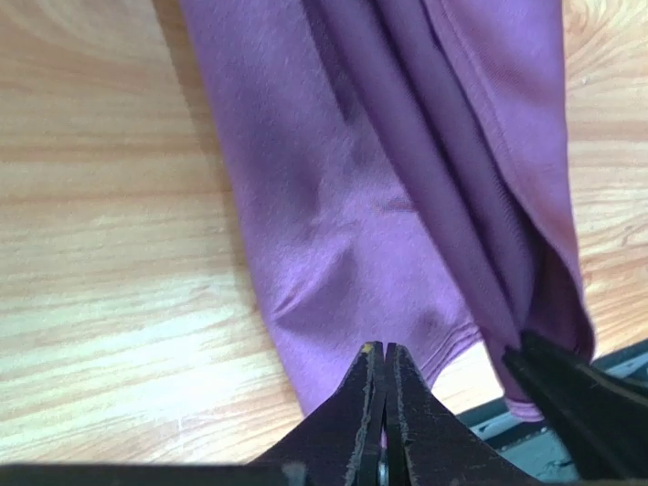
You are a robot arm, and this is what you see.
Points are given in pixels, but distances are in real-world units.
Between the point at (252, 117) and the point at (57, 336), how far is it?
Straight line: 7.1 centimeters.
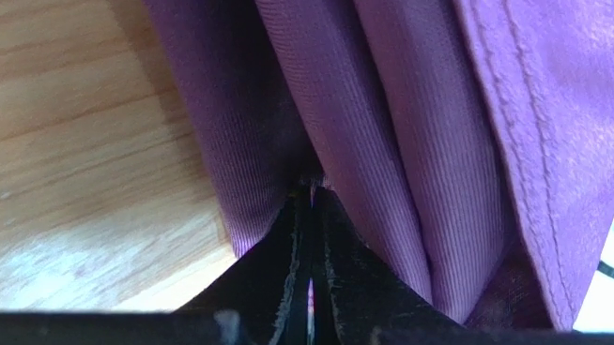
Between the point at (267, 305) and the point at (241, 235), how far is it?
Straight line: 5.3 centimeters.
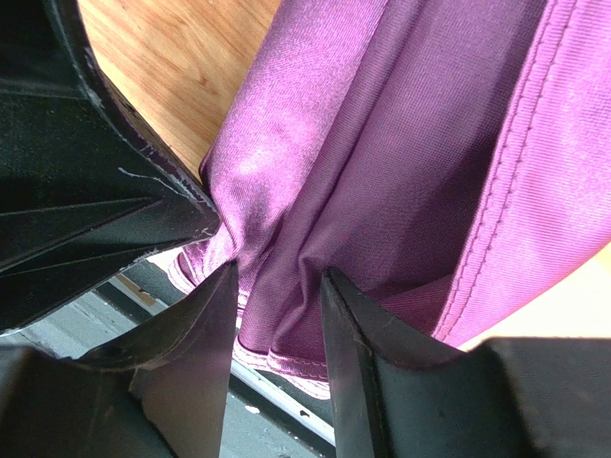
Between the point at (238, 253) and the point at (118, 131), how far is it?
Straight line: 7.1 centimeters.
